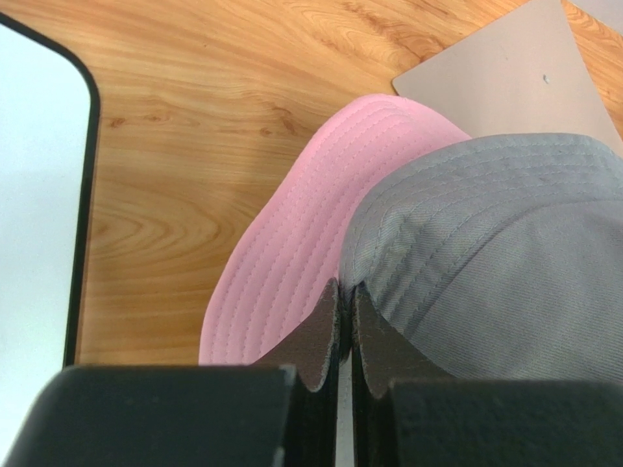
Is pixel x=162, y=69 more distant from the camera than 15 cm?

Yes

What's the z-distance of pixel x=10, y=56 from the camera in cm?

21.3 cm

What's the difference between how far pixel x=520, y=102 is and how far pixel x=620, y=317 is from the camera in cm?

29.9 cm

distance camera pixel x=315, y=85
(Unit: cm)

33.4 cm

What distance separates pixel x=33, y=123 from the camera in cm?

22.0 cm

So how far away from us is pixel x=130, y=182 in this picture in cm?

27.1 cm

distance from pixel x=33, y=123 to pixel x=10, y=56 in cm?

3.1 cm

